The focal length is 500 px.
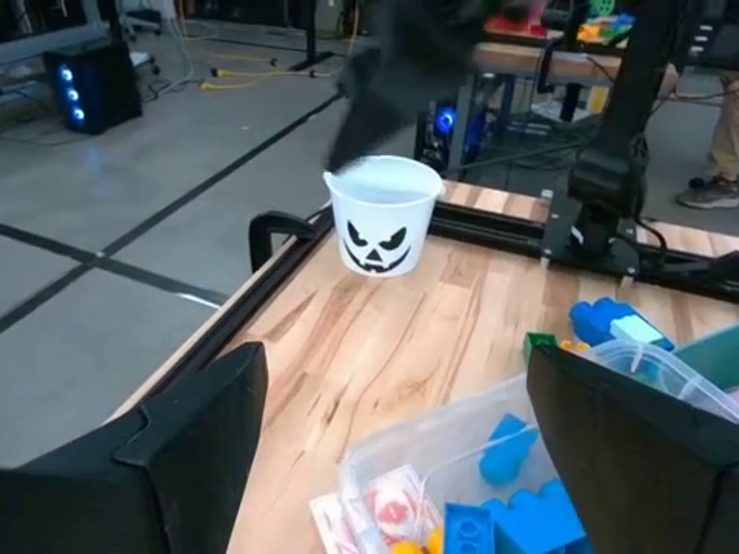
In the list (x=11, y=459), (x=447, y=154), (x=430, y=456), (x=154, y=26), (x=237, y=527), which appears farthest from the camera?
(x=154, y=26)

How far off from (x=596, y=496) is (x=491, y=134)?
292.9 centimetres

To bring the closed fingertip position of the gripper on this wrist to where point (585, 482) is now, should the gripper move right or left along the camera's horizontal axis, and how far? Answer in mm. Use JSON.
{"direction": "right", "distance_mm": 30}

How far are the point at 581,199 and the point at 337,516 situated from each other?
49.9cm

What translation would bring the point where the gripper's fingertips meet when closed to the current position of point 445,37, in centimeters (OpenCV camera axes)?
(3.0, -13.9, 13.9)

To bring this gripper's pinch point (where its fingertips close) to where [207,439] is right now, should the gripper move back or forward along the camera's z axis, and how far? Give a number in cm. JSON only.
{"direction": "back", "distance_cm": 3.6}

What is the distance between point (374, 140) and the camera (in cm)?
26.5

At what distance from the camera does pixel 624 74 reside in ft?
1.83

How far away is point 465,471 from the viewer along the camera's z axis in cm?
43.4

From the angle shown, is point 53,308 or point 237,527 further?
point 53,308

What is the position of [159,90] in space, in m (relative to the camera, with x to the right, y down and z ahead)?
(-1.702, -1.512, 3.991)

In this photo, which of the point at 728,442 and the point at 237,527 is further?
the point at 237,527

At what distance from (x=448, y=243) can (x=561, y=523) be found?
452 mm

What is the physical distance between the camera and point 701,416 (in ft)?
0.24

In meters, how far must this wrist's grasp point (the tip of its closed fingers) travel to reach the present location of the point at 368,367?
0.43

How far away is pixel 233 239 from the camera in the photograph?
2295 mm

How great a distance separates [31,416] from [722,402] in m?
1.74

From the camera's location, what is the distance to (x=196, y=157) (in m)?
3.02

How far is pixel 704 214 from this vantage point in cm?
254.8

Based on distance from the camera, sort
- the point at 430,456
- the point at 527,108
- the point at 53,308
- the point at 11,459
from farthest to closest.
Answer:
the point at 527,108 → the point at 53,308 → the point at 11,459 → the point at 430,456

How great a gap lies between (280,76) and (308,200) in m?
2.28

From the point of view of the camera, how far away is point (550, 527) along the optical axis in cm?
34.3

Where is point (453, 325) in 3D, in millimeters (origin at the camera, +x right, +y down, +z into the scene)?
(99, 58, 594)

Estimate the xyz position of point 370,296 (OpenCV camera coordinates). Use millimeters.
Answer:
(0, 25, 636)

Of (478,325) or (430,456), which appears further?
(478,325)

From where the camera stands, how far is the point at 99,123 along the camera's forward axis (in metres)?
3.29

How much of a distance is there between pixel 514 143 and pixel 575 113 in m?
0.58
